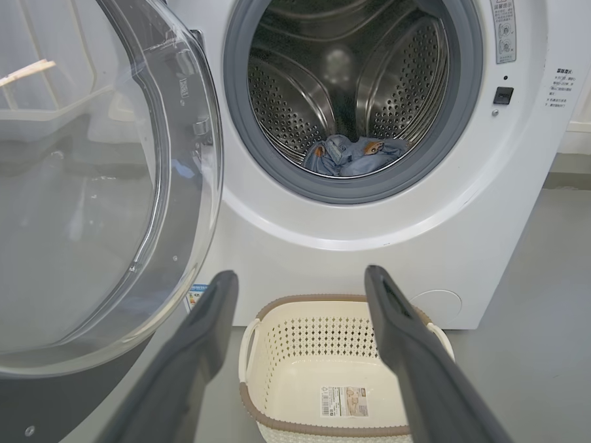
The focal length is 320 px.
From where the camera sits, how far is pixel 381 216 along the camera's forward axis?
1.613 ft

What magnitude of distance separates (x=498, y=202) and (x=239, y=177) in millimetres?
373

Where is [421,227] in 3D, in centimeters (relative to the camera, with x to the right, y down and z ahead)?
(19.3, 1.0, 48.4)

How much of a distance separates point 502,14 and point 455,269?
1.187 ft

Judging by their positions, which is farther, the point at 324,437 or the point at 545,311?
the point at 545,311

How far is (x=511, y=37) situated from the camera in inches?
13.78

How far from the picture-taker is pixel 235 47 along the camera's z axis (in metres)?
0.373

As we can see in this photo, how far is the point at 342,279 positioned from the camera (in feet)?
1.774

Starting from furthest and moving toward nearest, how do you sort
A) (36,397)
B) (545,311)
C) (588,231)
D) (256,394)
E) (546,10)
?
1. (588,231)
2. (545,311)
3. (256,394)
4. (546,10)
5. (36,397)

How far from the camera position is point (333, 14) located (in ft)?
1.885

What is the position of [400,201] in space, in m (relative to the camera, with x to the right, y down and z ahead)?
(0.157, -0.029, 0.476)

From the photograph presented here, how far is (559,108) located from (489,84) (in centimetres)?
9.3

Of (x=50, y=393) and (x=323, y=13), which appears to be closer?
(x=50, y=393)

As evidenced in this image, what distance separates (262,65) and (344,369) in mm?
582

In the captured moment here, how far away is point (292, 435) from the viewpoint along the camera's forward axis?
355 mm

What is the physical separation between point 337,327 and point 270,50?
534 millimetres

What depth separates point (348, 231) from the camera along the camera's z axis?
0.508 m

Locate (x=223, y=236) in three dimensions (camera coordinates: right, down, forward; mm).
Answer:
(-110, 24, 500)

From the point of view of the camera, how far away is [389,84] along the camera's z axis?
0.659m

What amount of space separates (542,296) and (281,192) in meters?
0.644

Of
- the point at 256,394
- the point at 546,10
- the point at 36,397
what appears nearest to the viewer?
the point at 36,397

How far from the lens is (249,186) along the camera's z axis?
0.472 metres

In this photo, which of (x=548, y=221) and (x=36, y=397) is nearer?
(x=36, y=397)
